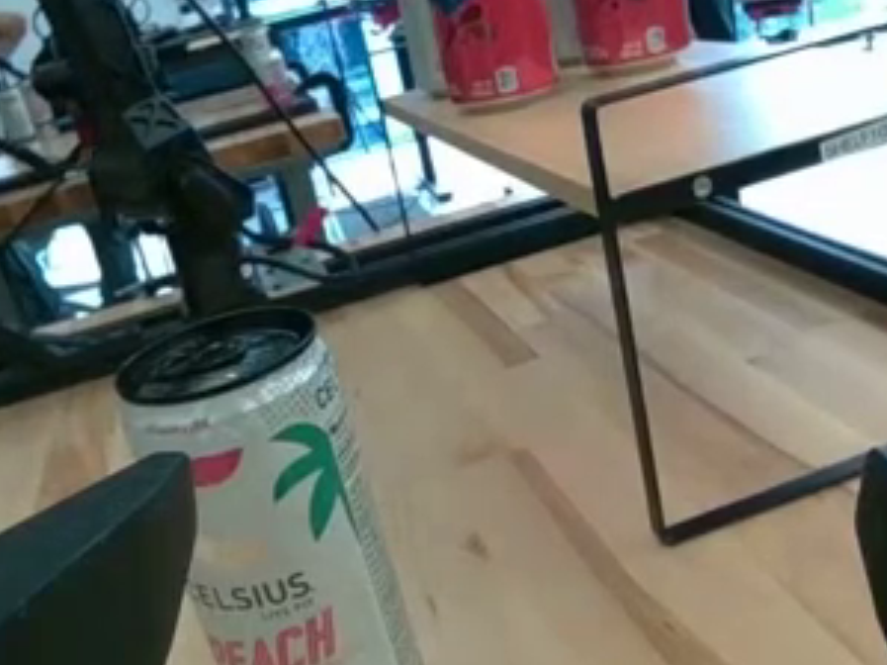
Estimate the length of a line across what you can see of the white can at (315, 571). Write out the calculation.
Physical size ≈ 5.1 cm
Edges: (200, 618), (385, 544)
Size in the image = √((385 − 200)² + (618 − 544)²) = 199 px
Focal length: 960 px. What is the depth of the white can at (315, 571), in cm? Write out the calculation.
Distance from the camera = focal length × physical size ÷ size in the image = 960 × 5.1 ÷ 199 = 24.6 cm
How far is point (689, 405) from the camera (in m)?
0.490
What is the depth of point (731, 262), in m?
0.663
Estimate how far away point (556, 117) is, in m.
0.478
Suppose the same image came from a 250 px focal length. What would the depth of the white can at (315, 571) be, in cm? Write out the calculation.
Distance from the camera = focal length × physical size ÷ size in the image = 250 × 5.1 ÷ 199 = 6.4 cm
